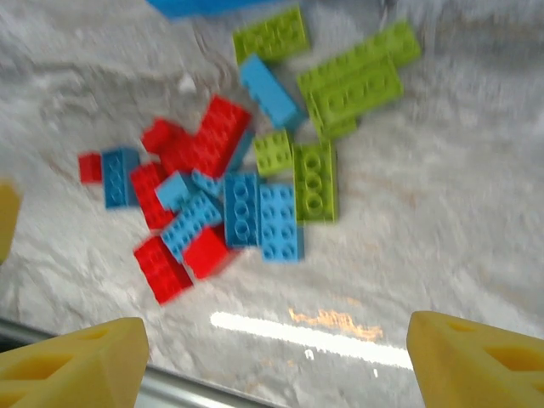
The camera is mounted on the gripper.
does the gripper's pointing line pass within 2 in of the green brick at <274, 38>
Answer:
Nope
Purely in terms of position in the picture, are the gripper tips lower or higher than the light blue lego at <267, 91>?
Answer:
The gripper tips are lower in the picture.
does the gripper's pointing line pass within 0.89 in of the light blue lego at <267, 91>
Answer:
Nope
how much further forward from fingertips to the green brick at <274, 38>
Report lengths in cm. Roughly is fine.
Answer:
Still 24 cm.
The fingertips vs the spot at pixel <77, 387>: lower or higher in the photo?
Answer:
The fingertips are higher in the photo.
